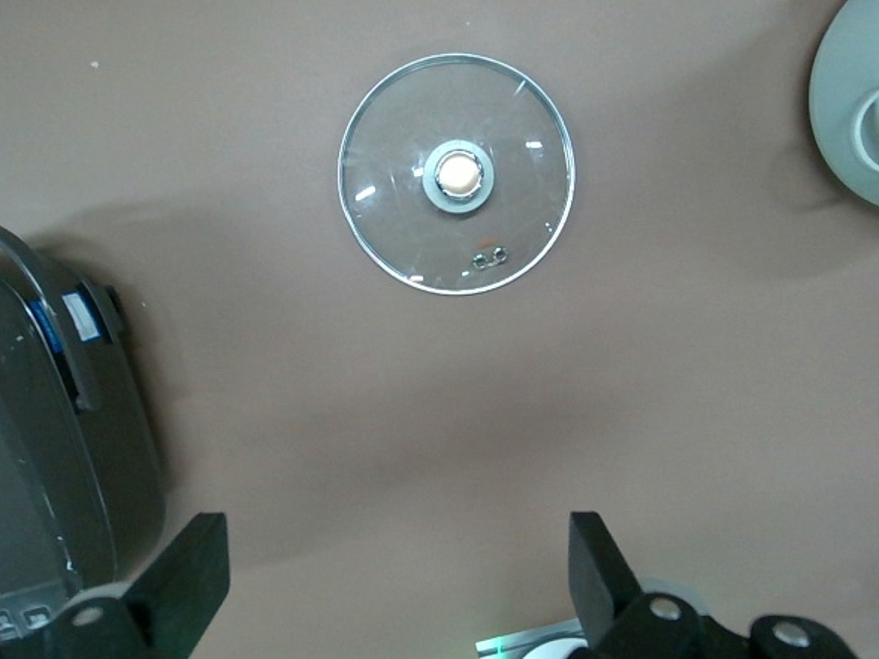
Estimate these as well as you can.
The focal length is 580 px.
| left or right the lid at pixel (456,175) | Right. |
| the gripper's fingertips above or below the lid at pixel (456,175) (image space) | Below. |
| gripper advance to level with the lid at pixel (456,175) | 15 inches. |
